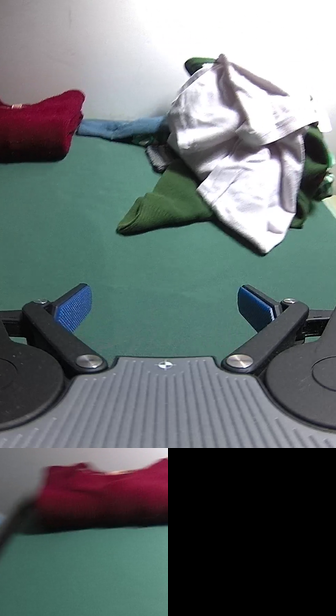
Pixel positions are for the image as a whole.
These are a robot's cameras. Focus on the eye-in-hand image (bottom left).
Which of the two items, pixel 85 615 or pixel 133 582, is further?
pixel 133 582

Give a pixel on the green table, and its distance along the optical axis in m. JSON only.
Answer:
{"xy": [119, 588], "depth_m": 0.279}

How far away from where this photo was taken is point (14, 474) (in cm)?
61.3

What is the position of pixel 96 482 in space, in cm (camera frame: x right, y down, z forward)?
(2.4, -10.2, 45.8)

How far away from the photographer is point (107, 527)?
1.368 ft

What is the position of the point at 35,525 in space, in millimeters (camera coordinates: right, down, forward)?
(-102, -15, 482)

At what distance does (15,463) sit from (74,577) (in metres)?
0.42

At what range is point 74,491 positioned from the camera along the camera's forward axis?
445 mm

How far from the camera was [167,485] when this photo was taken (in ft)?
1.28

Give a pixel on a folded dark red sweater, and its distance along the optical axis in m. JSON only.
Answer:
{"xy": [114, 494], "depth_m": 0.389}

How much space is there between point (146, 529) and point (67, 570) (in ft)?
0.53

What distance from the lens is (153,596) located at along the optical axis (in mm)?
257

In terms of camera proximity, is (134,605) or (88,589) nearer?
(134,605)

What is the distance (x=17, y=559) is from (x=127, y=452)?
364mm

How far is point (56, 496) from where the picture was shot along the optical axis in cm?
42.5

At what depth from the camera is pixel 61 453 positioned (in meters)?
0.57

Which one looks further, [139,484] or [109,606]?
[139,484]

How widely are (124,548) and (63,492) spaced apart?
0.17 metres

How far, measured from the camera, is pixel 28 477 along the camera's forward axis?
0.61 metres
